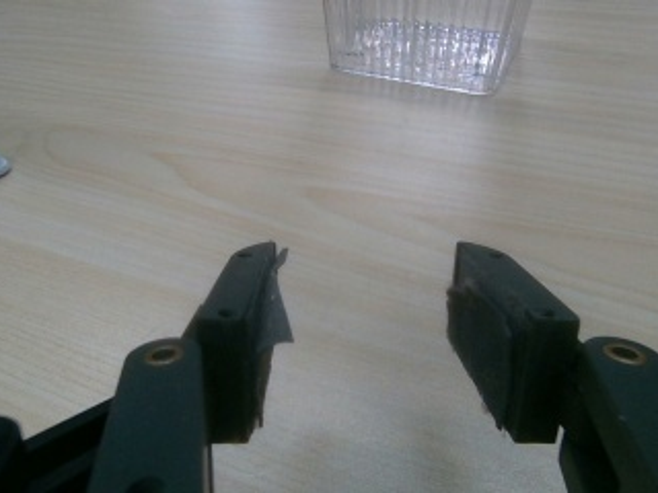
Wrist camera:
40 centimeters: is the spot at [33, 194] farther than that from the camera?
no

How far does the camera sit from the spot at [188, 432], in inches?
2.0 inches

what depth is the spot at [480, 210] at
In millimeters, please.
177 millimeters

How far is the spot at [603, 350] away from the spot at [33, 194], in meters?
0.231 meters

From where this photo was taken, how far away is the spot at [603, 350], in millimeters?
67 millimeters

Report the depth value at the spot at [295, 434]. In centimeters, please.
12.6 centimeters

